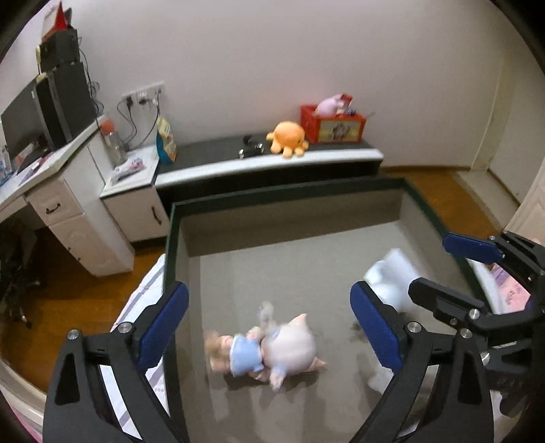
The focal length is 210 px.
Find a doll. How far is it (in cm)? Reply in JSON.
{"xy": [262, 354], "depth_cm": 12.2}
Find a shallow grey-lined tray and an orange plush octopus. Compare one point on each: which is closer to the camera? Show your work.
Shallow grey-lined tray: at (238, 200), depth ≈ 20.3 cm
Orange plush octopus: at (290, 139), depth ≈ 90.7 cm
Comparison: 20.3 < 90.7
Answer: shallow grey-lined tray
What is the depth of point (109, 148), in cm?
81.0
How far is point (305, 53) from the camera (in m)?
0.830
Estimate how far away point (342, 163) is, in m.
0.974
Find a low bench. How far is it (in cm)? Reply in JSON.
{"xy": [273, 164], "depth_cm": 89.9}
